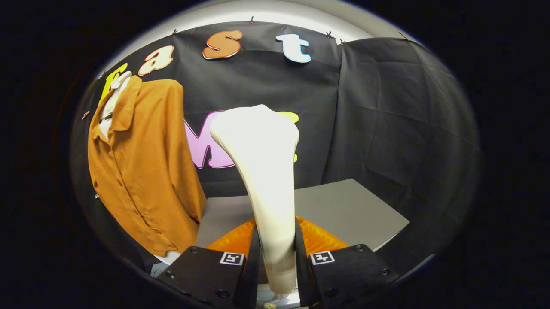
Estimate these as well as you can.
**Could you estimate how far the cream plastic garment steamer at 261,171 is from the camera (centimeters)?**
Approximately 10.8 centimeters.

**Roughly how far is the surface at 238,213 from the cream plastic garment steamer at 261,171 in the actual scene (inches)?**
Around 11.2 inches.

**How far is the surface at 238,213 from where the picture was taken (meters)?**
Maybe 0.333 meters.

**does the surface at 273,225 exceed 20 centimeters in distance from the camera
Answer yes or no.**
No.

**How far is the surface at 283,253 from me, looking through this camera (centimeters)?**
The depth is 10.0 centimeters.

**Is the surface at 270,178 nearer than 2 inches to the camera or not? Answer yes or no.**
No.

